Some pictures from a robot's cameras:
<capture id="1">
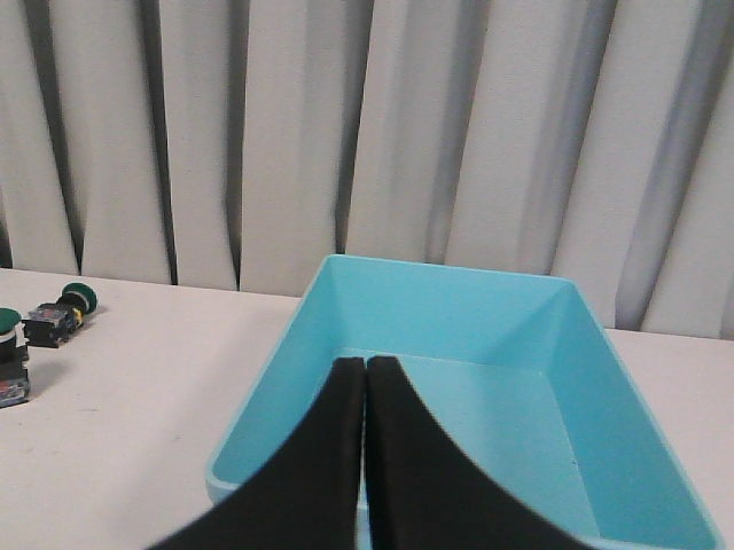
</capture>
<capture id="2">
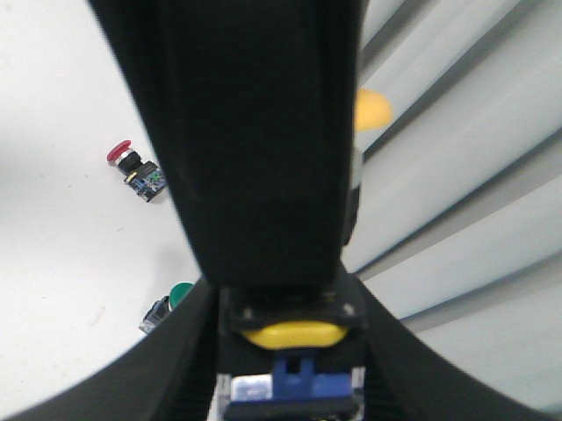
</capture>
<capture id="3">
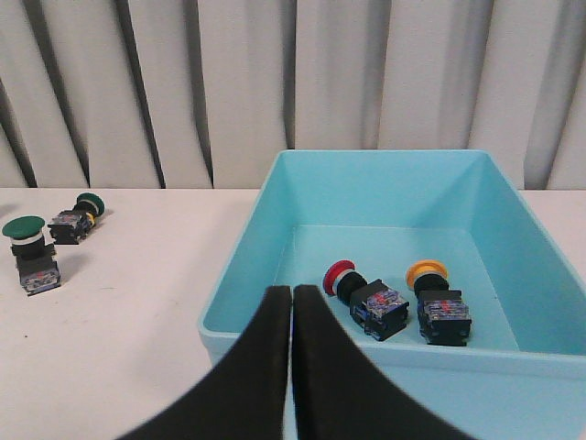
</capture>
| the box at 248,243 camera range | 15.4 inches |
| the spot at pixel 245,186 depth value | 27.4 inches |
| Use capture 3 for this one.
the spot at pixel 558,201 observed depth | 24.1 inches |
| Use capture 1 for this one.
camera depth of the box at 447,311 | 21.9 inches |
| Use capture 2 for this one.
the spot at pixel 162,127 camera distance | 2.5 inches |
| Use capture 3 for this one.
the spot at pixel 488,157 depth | 19.3 inches |
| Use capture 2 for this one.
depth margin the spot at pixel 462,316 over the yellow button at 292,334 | 15.9 inches |
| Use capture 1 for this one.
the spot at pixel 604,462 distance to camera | 15.3 inches |
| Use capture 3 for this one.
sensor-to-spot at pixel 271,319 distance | 3.6 inches |
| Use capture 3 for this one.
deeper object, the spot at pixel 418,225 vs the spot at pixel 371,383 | the spot at pixel 418,225 |
